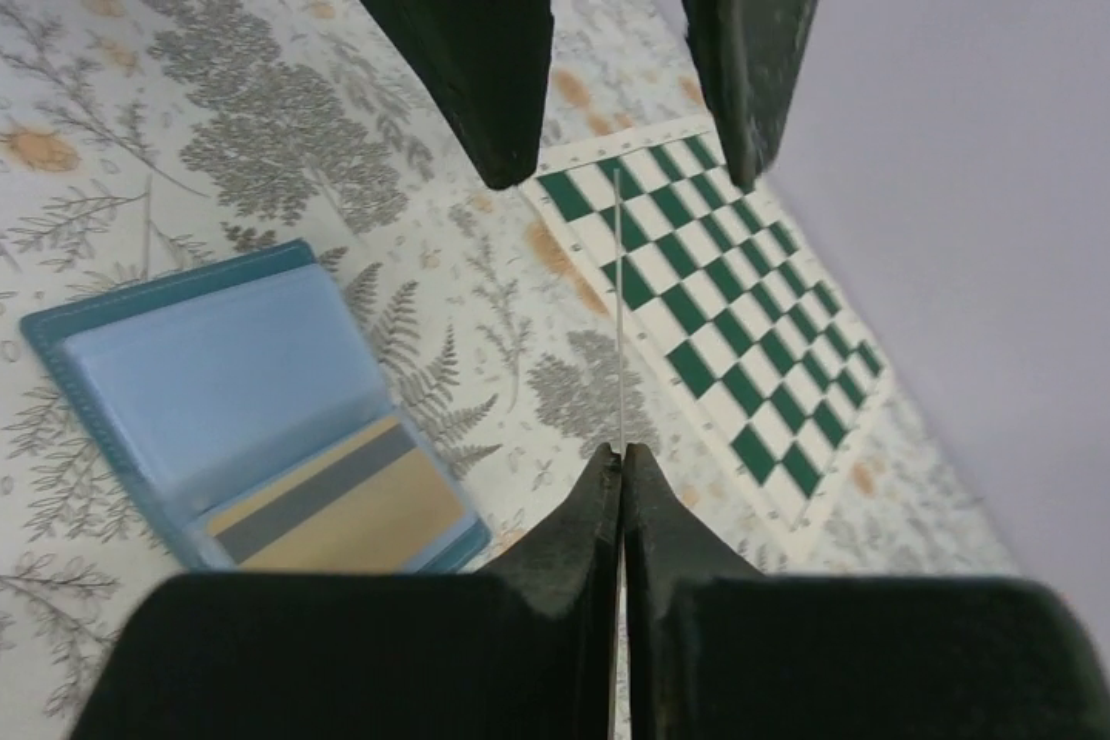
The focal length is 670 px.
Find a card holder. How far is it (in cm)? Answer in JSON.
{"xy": [213, 366], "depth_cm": 24.2}
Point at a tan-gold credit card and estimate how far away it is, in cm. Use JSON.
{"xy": [353, 512], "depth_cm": 26.1}
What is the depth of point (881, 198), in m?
0.655
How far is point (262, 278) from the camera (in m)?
0.267
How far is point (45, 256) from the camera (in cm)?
24.0
